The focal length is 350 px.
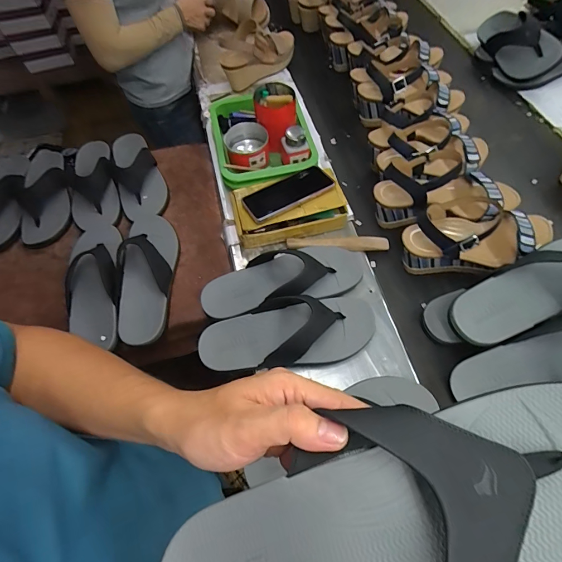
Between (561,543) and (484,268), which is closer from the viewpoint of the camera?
(561,543)

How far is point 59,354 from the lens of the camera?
0.960ft

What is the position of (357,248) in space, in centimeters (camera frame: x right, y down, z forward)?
(14.2, -5.9, 64.4)

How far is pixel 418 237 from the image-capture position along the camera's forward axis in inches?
23.02

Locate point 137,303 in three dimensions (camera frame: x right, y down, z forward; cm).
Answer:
(-26.2, 4.0, 63.5)

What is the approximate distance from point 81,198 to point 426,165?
73.6cm

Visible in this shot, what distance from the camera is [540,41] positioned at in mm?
782

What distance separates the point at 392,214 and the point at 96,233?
23.83 inches

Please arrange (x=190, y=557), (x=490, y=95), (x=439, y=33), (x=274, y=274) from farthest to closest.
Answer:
1. (x=439, y=33)
2. (x=490, y=95)
3. (x=274, y=274)
4. (x=190, y=557)

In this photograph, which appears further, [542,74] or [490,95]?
[490,95]

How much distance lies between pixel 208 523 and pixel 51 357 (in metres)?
0.189

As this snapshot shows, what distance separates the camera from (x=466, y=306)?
1.667ft

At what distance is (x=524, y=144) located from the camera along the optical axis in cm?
77.9

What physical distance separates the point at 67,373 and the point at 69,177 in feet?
2.243

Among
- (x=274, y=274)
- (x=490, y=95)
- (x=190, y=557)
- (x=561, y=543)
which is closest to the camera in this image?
(x=561, y=543)

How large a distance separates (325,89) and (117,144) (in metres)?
0.724

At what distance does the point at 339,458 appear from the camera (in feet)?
0.648

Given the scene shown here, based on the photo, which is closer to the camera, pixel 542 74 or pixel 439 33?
pixel 542 74

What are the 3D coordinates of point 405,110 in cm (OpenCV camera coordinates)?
(27.3, -37.4, 76.5)

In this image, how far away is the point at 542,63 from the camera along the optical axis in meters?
0.790

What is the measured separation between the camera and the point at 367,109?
80.4 cm

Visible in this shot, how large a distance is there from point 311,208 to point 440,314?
28.5cm

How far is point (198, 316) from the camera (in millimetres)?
655
